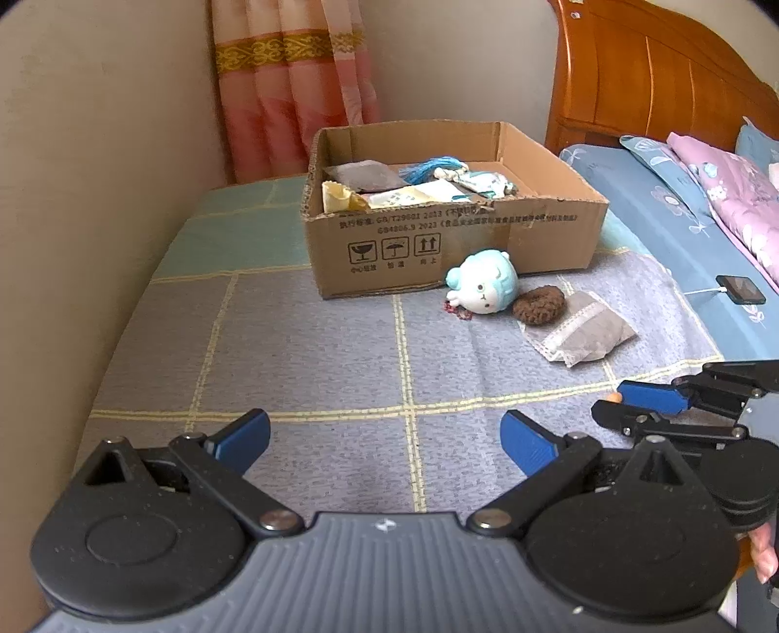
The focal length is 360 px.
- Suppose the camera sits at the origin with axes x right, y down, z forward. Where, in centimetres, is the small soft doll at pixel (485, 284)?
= (7.0, -3.0, 24.5)
